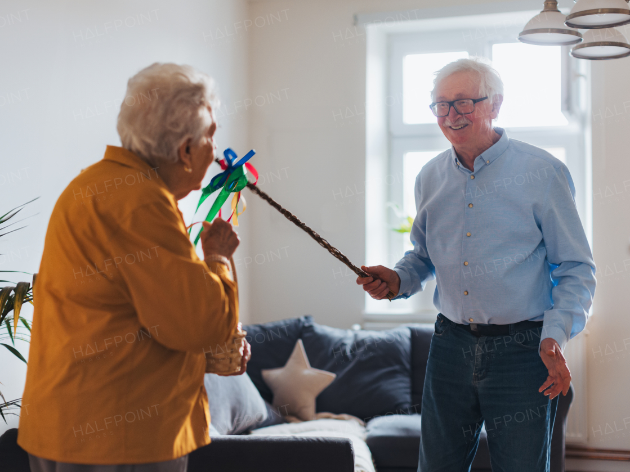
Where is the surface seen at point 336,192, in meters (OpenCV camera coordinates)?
(0.14, -0.27, 3.83)

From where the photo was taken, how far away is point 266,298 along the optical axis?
3.98m

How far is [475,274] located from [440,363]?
266mm

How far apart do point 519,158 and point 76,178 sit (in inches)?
44.0

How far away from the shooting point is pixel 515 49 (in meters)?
3.81

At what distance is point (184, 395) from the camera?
115 centimetres

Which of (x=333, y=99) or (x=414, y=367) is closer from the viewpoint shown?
(x=414, y=367)

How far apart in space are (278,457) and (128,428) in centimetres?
89

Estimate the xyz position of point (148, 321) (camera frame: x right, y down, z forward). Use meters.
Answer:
(-0.29, 0.15, 1.05)

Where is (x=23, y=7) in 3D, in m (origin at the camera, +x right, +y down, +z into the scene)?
(-1.00, -0.79, 2.10)

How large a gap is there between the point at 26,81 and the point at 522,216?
170 centimetres

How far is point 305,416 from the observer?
303cm

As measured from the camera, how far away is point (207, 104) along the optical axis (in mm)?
1181

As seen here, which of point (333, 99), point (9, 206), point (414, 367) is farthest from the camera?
point (333, 99)

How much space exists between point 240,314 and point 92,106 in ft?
5.96

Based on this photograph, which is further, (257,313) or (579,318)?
(257,313)

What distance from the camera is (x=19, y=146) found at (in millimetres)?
2096

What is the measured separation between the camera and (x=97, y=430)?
1.07 metres

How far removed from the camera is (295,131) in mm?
3906

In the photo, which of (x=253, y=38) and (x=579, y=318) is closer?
(x=579, y=318)

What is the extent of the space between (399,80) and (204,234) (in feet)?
10.1

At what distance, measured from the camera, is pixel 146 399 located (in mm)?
1090

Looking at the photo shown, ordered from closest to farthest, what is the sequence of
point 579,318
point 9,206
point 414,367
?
point 579,318
point 9,206
point 414,367
